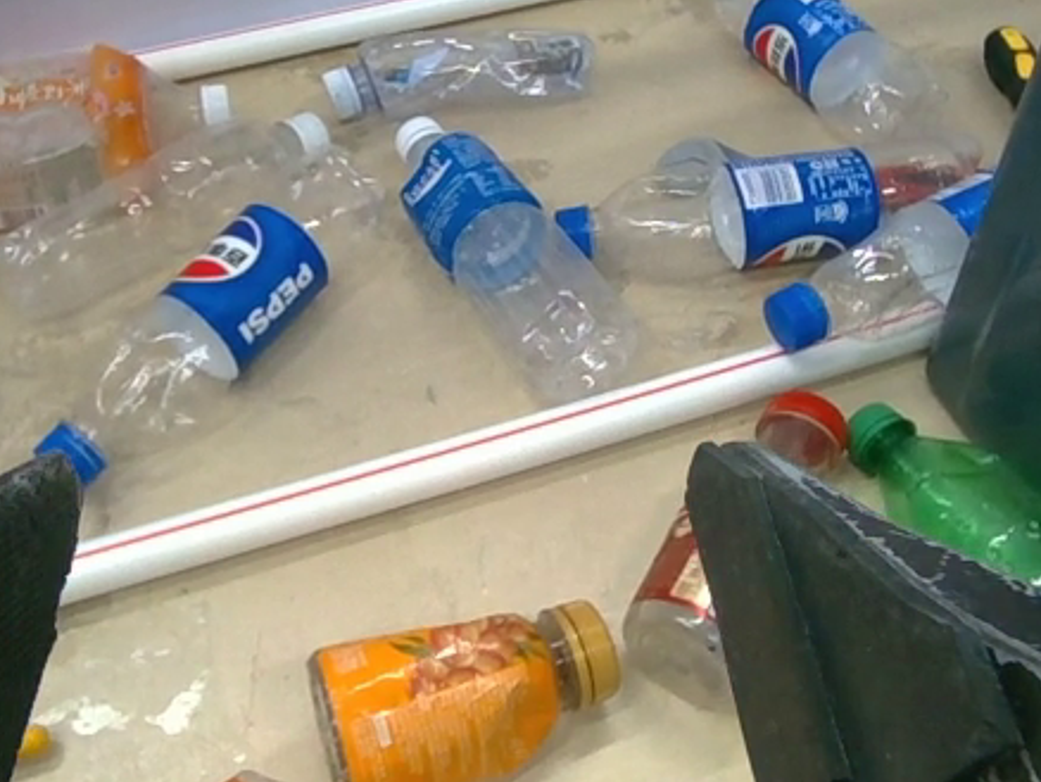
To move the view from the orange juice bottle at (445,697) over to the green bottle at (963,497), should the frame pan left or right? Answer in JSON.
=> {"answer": "right"}
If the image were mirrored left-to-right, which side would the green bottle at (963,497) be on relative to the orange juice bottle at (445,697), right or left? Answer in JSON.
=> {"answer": "left"}
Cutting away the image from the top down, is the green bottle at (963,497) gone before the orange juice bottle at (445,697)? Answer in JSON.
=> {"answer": "yes"}
